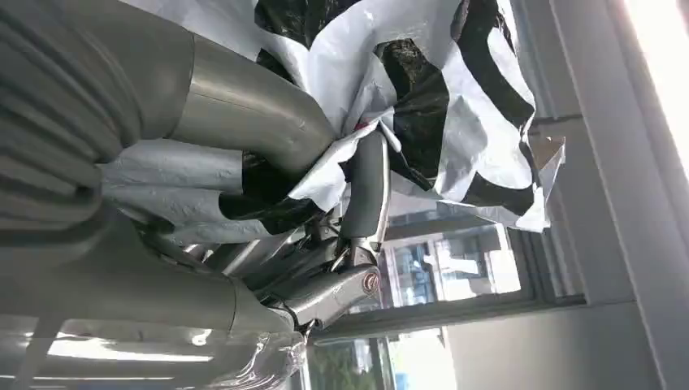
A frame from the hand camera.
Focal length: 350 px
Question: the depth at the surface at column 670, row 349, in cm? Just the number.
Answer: 210.3

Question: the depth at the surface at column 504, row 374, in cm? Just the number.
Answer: 232.0

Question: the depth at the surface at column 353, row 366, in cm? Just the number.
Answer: 253.2

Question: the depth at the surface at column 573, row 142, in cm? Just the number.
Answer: 267.5

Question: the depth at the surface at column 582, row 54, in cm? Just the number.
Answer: 254.0

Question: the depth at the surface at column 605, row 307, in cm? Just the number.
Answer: 236.8

